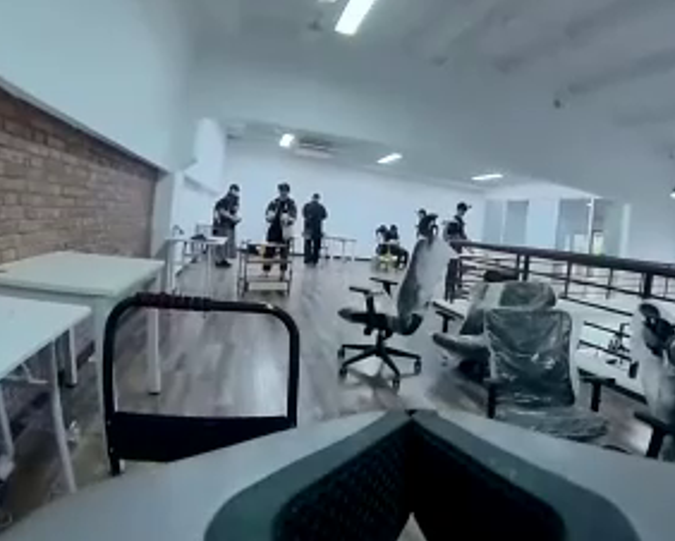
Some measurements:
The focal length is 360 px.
Q: I'd like the distance from the camera to point x=412, y=369.
A: 268 cm.
Q: Is it the case that point x=472, y=20 is closer to the camera than point x=338, y=94? Reply YES or NO.
A: YES.
Q: camera to point x=513, y=20 distance pls
A: 296 cm.
Q: If you measured straight from point x=412, y=369 to point x=422, y=77 with a ruler, what would you get?
A: 341 cm.
Q: In three-dimensional space, how far apart are point x=472, y=20 and point x=434, y=15?
A: 41 cm.
